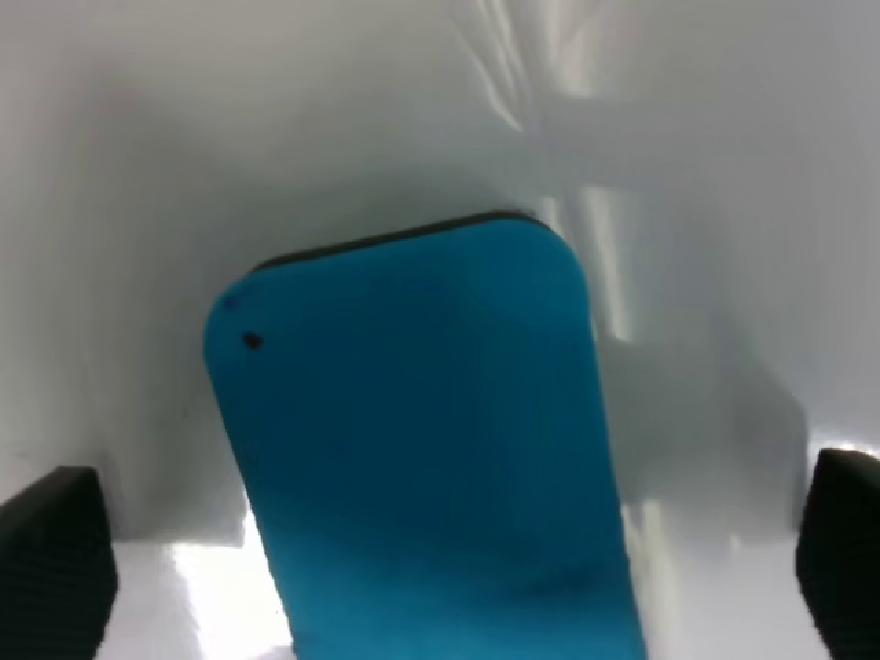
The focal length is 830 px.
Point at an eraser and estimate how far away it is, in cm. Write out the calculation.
Position in the image: (414, 440)
Edge pixels: (247, 487), (607, 430)
Size in the image = sqrt((607 - 247)**2 + (487 - 430)**2) = 364 px
True size ~ 4.9 cm
Distance from the camera = focal length * true size / size in the image = 830 * 4.9 / 364 = 11.2 cm
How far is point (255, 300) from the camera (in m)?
0.106
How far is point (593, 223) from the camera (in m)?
0.122
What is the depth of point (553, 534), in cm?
11.4
